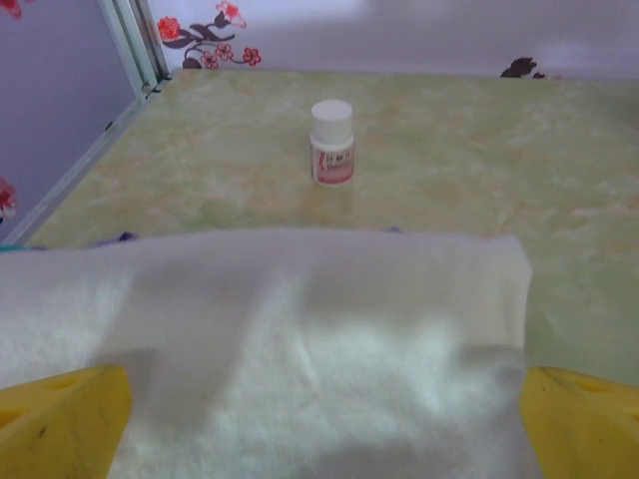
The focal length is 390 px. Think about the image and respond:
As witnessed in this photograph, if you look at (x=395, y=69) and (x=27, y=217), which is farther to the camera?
(x=395, y=69)

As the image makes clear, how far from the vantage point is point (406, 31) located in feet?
1.28

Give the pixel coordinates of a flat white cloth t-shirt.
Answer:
[300, 339]

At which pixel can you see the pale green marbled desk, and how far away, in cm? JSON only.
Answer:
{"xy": [479, 150], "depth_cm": 29.0}

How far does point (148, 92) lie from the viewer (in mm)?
433

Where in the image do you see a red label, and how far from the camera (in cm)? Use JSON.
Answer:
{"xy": [331, 145], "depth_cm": 24.2}

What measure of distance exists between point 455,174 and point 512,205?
44mm

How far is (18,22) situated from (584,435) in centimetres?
41.6

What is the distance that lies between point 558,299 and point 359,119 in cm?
20.4

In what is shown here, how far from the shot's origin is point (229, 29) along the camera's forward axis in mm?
415

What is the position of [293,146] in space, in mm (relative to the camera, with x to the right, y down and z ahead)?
(-20, -72, 303)

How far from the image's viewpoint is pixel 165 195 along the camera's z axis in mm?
269

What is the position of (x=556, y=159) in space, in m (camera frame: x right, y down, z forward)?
(0.170, -0.057, 0.279)

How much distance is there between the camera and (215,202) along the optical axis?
0.26 m

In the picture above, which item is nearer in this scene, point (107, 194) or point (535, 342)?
point (535, 342)

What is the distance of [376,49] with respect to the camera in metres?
0.41

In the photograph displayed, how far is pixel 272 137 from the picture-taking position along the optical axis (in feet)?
1.03

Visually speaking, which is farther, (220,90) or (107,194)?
(220,90)

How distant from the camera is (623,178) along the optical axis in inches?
10.29

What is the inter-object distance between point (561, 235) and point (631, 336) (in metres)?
0.07
